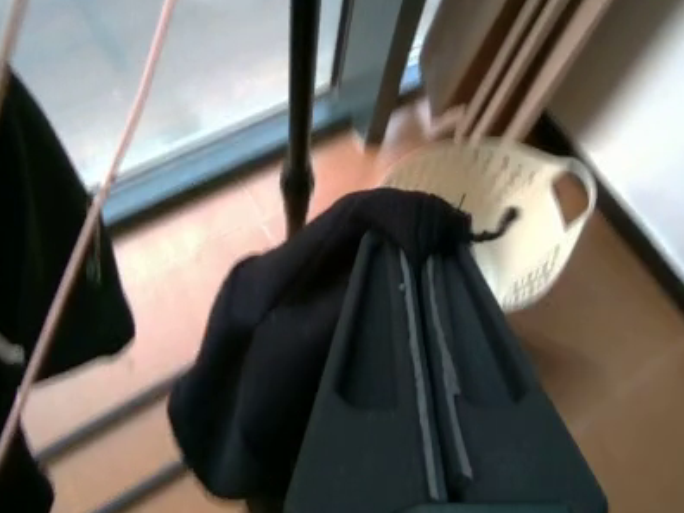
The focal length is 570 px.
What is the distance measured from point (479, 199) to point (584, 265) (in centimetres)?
37.8

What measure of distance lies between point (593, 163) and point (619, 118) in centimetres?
16.4

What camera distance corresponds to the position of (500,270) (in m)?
1.39

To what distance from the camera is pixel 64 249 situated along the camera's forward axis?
1.910ft

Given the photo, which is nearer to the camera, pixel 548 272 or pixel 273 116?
pixel 548 272

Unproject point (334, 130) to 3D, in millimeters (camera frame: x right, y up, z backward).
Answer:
(-20, 364, -1638)

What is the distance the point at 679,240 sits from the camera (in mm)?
1381

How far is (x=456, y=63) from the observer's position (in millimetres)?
1432

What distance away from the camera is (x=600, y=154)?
1495 mm

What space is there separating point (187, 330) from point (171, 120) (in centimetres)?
53.3

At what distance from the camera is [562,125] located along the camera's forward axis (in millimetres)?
1569

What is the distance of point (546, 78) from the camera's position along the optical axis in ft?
4.36

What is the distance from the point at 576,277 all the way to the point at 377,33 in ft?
2.63

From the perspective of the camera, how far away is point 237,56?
1.39 meters

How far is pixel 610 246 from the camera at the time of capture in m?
1.52

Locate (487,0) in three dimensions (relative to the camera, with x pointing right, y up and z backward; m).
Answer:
(0.320, 0.559, -1.222)

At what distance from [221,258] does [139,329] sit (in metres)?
0.26

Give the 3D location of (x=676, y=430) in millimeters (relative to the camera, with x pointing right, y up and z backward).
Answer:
(812, -424, -1326)

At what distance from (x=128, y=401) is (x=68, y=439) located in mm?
141
